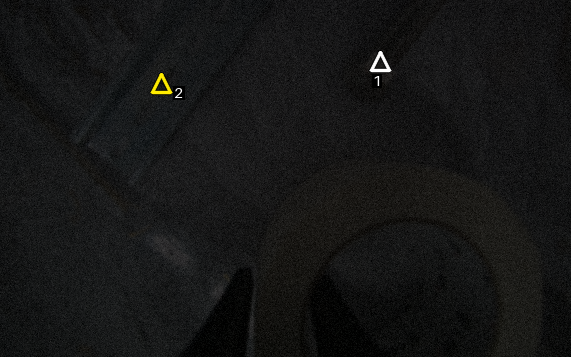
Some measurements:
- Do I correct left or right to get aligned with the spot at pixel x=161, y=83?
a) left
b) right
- a
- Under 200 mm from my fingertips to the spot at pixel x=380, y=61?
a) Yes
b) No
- a
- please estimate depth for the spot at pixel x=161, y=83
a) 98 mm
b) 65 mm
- a
